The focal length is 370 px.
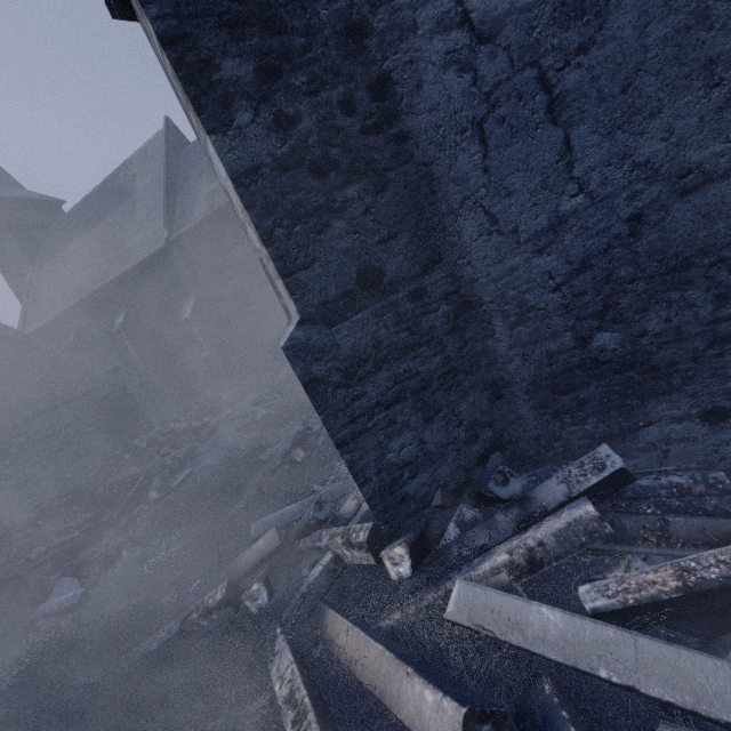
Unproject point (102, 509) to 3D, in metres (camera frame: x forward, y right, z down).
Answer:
(7.49, -5.40, 2.96)

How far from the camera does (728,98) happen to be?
2.03 m

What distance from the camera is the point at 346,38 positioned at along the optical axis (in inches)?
94.4

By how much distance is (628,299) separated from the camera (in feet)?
8.24

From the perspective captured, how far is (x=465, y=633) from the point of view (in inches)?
82.7

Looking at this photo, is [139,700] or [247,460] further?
[247,460]

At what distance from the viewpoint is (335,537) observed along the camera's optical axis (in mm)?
3215

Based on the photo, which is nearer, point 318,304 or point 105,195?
point 318,304

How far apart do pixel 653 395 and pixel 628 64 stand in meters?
2.12

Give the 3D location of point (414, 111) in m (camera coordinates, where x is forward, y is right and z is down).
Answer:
(2.48, 0.33, -1.72)

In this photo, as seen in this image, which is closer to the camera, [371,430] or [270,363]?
[371,430]

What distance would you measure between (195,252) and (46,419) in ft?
28.6

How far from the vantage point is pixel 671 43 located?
2.02 m

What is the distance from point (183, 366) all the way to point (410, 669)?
1957 centimetres

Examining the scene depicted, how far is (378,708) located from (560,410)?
7.57 feet

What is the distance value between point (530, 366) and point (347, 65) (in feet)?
8.14

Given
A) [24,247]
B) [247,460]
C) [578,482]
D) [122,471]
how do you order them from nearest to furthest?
[578,482] < [247,460] < [122,471] < [24,247]

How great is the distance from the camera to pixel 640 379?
8.76 feet

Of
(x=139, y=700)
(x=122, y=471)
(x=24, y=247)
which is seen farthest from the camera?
(x=24, y=247)

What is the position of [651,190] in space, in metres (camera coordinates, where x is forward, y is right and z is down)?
(2.27, 1.78, -1.09)

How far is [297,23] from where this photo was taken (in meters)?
2.30

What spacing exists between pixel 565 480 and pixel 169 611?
12.4 ft

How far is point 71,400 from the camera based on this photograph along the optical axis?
13.0 meters
